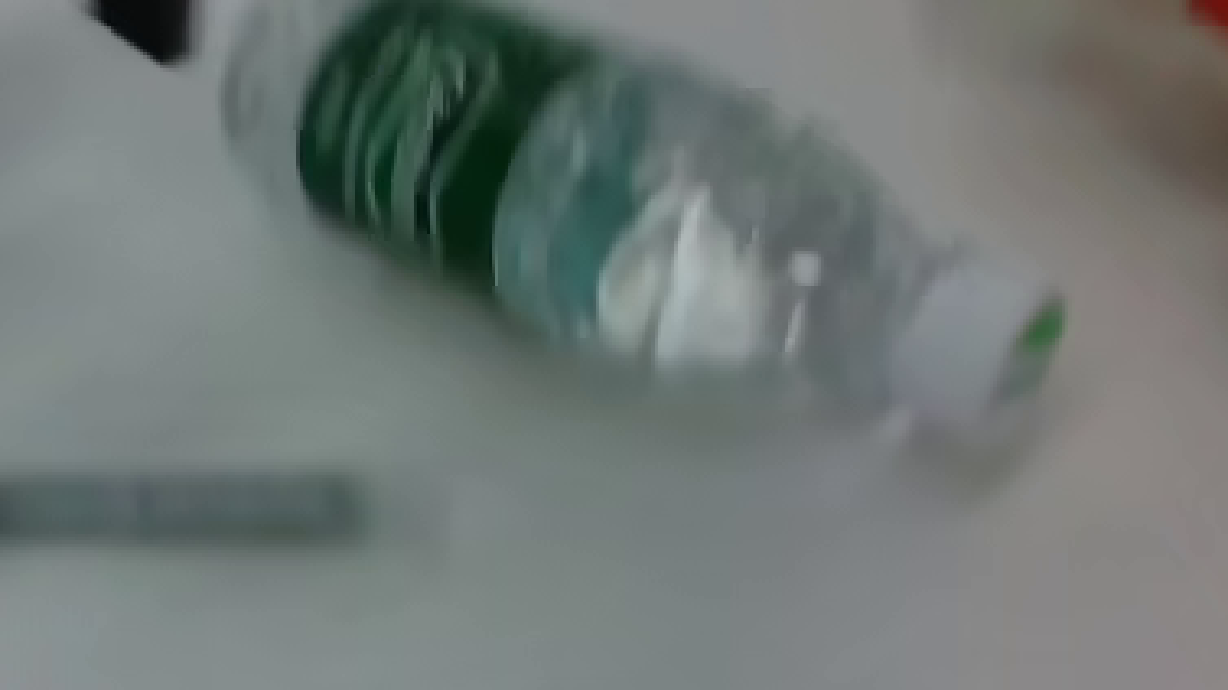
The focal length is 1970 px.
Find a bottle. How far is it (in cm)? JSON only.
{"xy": [633, 203], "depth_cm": 36.6}
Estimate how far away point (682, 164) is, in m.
0.365
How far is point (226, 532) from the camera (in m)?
0.406
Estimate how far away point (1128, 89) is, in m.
0.419
